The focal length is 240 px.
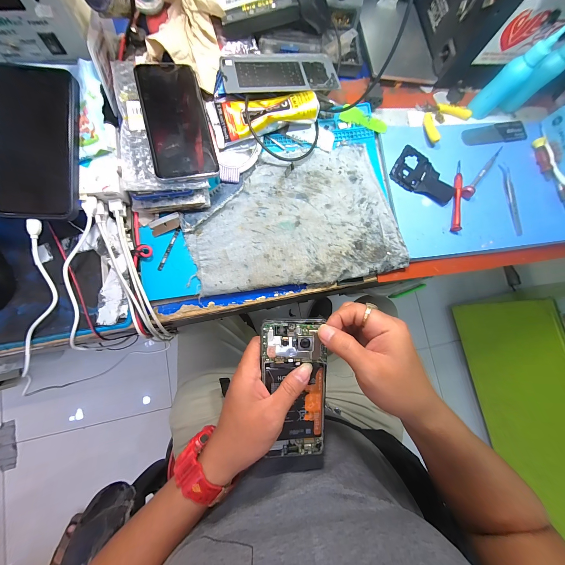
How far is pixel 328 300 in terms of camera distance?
1104mm

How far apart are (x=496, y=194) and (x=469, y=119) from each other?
134 mm

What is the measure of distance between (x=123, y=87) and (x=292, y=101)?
8.19 inches

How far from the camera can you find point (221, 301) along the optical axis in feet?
1.03

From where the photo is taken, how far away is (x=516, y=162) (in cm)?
37.5

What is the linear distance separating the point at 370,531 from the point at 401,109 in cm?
55.1

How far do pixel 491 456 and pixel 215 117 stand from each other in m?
0.53

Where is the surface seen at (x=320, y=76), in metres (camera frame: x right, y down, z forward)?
(0.053, -0.287, 0.333)

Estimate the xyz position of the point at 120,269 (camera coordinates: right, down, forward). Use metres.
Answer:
(-0.194, -0.015, 0.286)

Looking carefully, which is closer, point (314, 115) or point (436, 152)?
point (314, 115)

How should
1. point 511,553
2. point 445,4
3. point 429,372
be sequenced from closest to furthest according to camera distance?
point 511,553 → point 445,4 → point 429,372

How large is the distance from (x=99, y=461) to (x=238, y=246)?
4.668 feet

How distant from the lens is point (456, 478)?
27.1cm

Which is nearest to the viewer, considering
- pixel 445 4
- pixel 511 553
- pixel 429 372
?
pixel 511 553

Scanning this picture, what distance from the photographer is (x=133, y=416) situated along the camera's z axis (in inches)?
46.62

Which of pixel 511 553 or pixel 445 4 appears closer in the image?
pixel 511 553

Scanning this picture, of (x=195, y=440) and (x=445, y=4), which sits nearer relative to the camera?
(x=195, y=440)

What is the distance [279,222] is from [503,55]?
415 millimetres

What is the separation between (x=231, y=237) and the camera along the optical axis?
12.56 inches

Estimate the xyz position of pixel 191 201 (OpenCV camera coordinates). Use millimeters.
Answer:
(-115, -102, 302)

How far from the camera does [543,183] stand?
39.4 centimetres

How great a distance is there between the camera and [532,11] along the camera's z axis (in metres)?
0.30

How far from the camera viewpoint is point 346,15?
1.202ft
